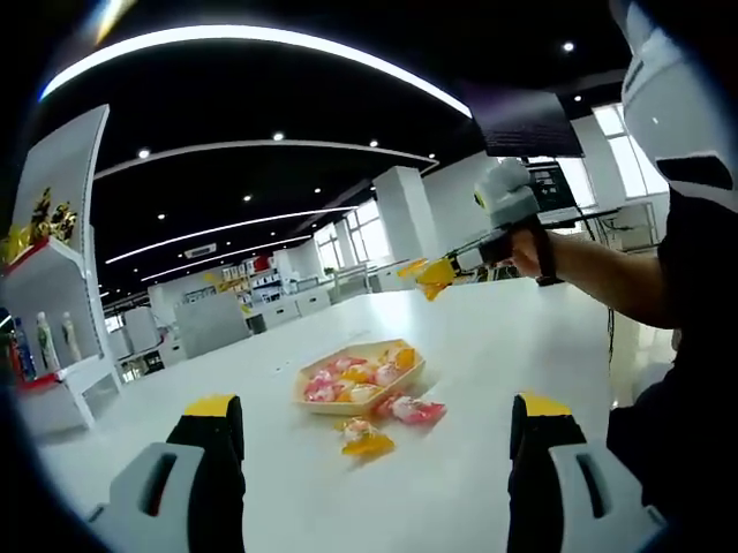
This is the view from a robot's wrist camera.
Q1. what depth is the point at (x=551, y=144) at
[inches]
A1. 27.2 in

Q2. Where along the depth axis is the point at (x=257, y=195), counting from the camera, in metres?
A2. 4.087 m

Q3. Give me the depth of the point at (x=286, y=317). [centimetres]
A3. 237.7 cm

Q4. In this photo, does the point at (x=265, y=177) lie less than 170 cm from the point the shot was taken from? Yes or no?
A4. no

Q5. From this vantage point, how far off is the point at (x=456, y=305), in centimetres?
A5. 66.2 cm

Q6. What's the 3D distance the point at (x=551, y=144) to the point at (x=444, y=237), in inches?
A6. 185.3 in

